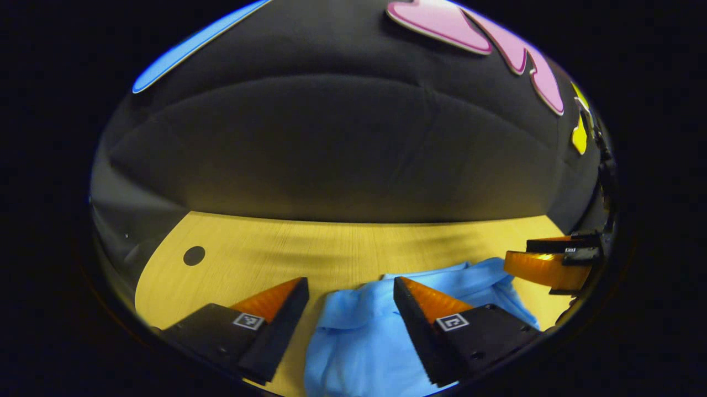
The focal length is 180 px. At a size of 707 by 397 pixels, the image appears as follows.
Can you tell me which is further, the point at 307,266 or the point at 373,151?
the point at 307,266

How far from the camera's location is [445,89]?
0.398 ft

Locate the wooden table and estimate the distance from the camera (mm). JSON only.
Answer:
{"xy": [288, 248], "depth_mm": 267}

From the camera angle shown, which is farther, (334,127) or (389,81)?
(334,127)

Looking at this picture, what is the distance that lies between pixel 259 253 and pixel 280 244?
0.04 meters

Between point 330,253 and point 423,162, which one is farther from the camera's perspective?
point 330,253

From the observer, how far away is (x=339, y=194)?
9.88 inches

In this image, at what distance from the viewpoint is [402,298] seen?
111mm

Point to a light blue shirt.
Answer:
(365,342)

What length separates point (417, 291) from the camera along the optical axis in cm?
10.9

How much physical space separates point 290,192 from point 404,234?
208mm

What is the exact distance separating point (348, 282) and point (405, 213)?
6.24 inches

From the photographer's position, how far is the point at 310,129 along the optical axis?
164mm

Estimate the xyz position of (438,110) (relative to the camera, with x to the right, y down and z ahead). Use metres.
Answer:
(0.089, -0.108, 0.144)

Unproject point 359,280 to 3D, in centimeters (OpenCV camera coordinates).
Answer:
(1.0, 12.6, 22.5)

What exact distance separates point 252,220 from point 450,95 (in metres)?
0.38

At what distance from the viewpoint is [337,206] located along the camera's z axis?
275 mm

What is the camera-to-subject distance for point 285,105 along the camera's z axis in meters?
0.14

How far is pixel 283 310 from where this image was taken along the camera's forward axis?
0.08m
